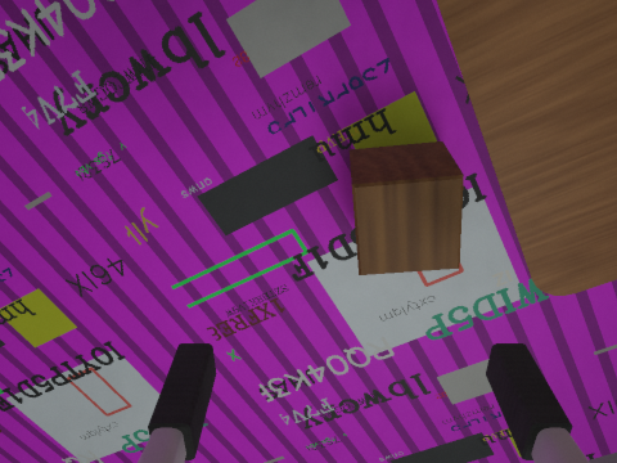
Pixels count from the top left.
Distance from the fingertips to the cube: 5.1 cm.
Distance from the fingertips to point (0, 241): 16.4 cm.
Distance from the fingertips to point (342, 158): 7.9 cm.
